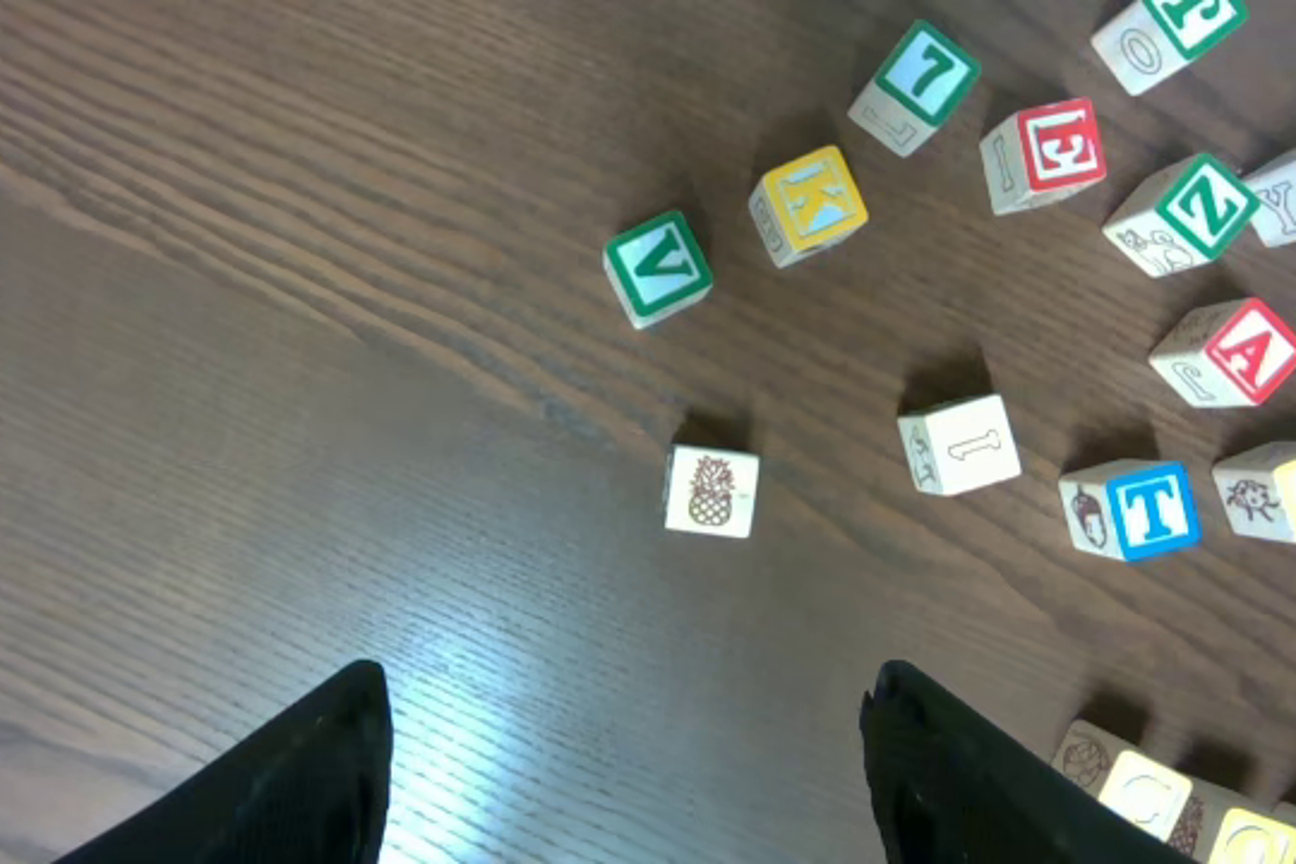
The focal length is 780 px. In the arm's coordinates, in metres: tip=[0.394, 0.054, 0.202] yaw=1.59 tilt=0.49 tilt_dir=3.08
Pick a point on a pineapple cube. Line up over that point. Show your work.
Pineapple cube: pixel (711, 490)
Going straight down, the gripper lands at: (594, 534)
Offset right in the image ≈ 0.040 m
Offset up in the image ≈ 0.019 m
Image right, in the arm's axes = (cos(yaw), sin(yaw)) = (cos(1.59), sin(1.59)) = (-0.019, 1.000)
Image up, in the arm's axes = (-sin(yaw), cos(yaw)) = (-1.000, -0.019)
Move = offset right × image right + offset up × image up = 0.040 × (-0.019, 1.000) + 0.019 × (-1.000, -0.019) = (-0.020, 0.040) m
Target = tip + move = (0.394, 0.054) + (-0.020, 0.040) = (0.374, 0.094) m
Distance to move = √((-0.020)² + 0.040²) = 0.045 m
Lined up before moving (within 0.02 m)? 0.045 ≥ 0.02, so no
